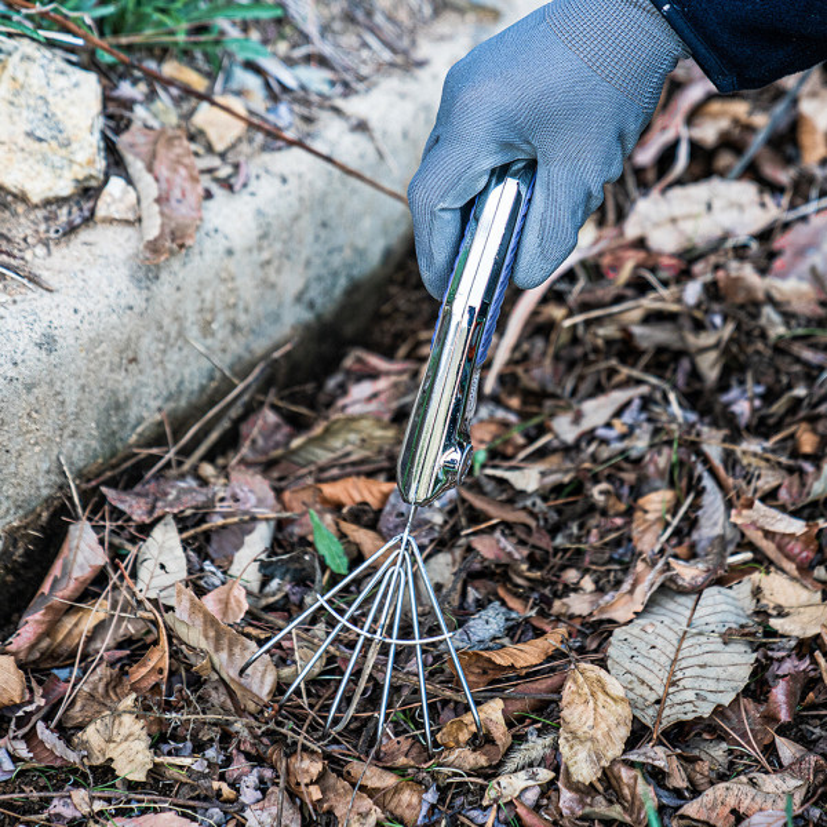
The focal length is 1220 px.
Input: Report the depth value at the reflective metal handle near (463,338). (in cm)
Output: Approx. 54.5 cm
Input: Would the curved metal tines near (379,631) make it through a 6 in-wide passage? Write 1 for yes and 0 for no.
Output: 1
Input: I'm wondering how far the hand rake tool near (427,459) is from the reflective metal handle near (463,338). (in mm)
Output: Approx. 57 mm
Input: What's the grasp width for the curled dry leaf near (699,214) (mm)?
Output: Approx. 42 mm
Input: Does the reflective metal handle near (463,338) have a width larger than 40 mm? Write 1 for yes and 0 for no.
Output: 0
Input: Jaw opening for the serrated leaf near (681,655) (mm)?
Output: Approx. 69 mm
